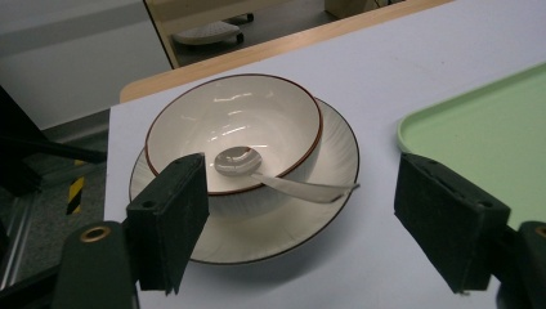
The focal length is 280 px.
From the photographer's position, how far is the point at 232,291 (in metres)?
0.179

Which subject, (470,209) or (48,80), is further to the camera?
(48,80)

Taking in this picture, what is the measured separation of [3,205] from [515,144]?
1.519 meters

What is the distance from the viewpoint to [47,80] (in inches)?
44.46

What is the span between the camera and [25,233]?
976 millimetres

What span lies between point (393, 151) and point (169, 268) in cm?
21.9

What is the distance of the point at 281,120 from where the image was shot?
0.220m

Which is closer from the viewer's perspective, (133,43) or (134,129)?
(134,129)

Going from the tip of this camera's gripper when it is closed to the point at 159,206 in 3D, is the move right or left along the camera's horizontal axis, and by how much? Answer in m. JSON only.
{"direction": "left", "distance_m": 0.037}

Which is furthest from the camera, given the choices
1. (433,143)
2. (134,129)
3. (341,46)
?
(341,46)

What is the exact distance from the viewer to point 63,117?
1.243 meters

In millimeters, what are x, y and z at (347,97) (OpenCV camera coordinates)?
(80, -62, 303)

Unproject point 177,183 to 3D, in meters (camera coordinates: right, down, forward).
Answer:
(-0.027, 0.008, 0.079)

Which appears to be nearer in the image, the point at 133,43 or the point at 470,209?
the point at 470,209

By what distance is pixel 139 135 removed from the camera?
30.0 centimetres

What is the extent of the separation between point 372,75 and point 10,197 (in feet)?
4.636

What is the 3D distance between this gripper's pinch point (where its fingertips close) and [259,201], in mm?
47

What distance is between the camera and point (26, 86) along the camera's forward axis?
1.118 m

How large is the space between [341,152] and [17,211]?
1.329 m

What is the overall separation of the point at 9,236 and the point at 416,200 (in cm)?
134.2

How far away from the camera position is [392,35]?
38.9 centimetres

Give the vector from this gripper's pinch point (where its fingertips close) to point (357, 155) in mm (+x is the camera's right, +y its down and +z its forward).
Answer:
(51, -7, 89)

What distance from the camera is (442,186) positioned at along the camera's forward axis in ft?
0.255

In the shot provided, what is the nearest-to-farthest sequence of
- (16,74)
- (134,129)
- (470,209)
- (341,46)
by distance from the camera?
1. (470,209)
2. (134,129)
3. (341,46)
4. (16,74)

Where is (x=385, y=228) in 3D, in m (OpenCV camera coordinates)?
(0.079, 0.052, 0.196)

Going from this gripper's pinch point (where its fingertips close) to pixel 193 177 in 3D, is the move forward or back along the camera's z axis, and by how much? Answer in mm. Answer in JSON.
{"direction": "back", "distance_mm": 28}

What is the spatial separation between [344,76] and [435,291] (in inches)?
9.50
